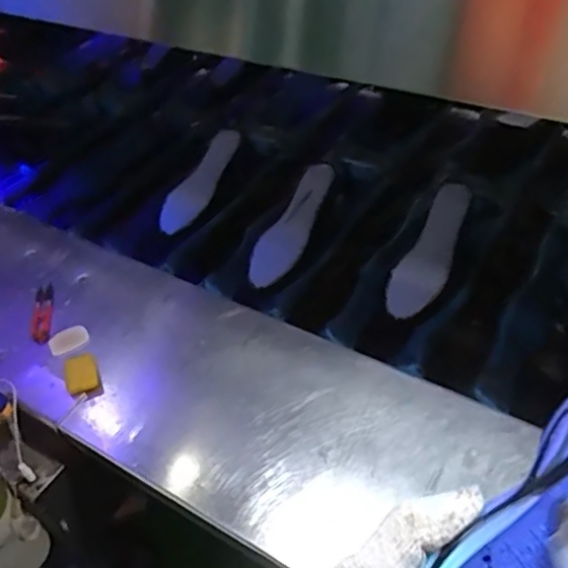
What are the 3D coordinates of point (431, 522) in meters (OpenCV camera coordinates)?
(0.070, 0.112, 0.283)

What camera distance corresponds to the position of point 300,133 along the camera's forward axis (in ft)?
3.56

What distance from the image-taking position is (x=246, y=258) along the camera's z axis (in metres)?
0.87

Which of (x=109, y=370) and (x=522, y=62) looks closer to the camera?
(x=109, y=370)

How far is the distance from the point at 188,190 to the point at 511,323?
0.53 meters

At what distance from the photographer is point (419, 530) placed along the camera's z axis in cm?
28.1

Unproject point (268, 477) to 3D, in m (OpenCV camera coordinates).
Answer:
(-0.015, 0.189, 0.588)

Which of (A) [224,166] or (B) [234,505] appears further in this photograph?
(A) [224,166]

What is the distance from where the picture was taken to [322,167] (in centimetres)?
87.8

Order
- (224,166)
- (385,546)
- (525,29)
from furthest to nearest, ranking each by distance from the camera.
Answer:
(224,166) > (525,29) > (385,546)

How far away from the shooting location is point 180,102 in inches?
49.56

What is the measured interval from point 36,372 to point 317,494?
1.200ft

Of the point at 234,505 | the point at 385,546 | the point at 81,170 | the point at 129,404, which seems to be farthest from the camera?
the point at 81,170

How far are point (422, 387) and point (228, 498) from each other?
231 millimetres

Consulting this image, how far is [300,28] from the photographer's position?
449mm

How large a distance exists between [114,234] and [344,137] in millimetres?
428

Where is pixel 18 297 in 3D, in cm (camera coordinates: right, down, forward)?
(-35.7, 1.8, 80.9)

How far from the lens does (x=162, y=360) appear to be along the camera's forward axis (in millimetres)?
714

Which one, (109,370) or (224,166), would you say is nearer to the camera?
(109,370)

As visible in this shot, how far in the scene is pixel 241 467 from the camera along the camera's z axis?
1.967 feet

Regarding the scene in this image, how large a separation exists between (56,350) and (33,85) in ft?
2.95

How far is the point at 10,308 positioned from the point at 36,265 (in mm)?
81

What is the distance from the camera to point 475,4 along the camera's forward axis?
764mm
